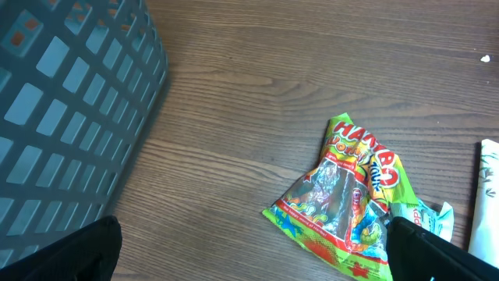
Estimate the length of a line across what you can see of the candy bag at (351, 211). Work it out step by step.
Physical size ≈ 13.4 cm
Edges: (319, 256), (394, 154)
Apparent size = √((394 - 319)² + (256 - 154)²) = 127 px
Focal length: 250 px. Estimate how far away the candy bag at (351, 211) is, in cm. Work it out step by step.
Depth = focal length · physical size / apparent size = 250 · 13.4 / 127 = 26.4 cm
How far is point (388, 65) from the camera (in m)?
0.35
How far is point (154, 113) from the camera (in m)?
0.36
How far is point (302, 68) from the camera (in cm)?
36.3
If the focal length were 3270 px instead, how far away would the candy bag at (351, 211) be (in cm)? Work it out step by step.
Depth = focal length · physical size / apparent size = 3270 · 13.4 / 127 = 345.0 cm
